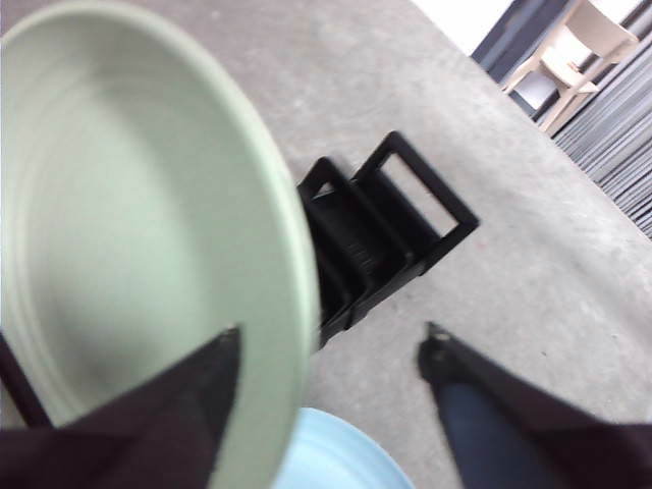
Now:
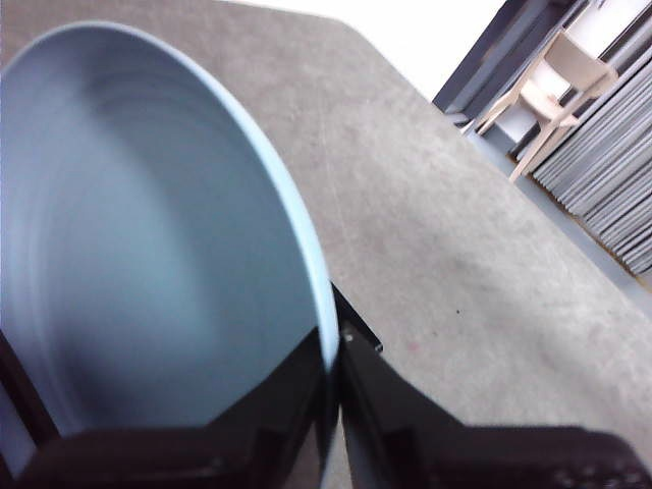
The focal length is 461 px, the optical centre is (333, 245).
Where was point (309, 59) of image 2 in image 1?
[377, 24]
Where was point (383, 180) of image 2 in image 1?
[446, 126]
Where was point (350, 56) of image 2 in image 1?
[407, 21]
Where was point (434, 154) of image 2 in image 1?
[482, 107]
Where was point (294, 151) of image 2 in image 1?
[379, 99]
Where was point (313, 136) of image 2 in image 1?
[390, 88]
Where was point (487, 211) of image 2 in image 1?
[527, 155]
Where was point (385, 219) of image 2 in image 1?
[451, 155]
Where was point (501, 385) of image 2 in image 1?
[545, 278]
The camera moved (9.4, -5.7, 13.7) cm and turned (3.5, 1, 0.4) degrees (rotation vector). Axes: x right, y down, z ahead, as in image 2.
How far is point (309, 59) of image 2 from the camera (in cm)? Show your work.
In image 1: (377, 24)
Lens distortion: small
Corrected for the turn = (377, 24) rotated by (-3.5, -1, -0.4) degrees = (366, 58)
Parallax in x = 366 − 309 = 57 px
Pixels from centre = 366 − 333 = 33 px
Depth = (focal length × move right − pixels from centre × move ahead) ÷ parallax = (461 × 9.4 − 33 × 13.7) ÷ 57 = (4333.4 − 452.1) ÷ 57 = 3881.3 ÷ 57 = 68.1 cm
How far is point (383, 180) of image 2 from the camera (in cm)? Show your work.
In image 1: (446, 126)
Lens distortion: small
Corrected for the turn = (446, 126) rotated by (-3.5, -1, -0.4) degrees = (435, 155)
Parallax in x = 435 − 383 = 52 px
Pixels from centre = 435 − 333 = 102 px
Depth = (focal length × move right − pixels from centre × move ahead) ÷ parallax = (461 × 9.4 − 102 × 13.7) ÷ 52 = (4333.4 − 1397.4) ÷ 52 = 2936 ÷ 52 = 56.5 cm
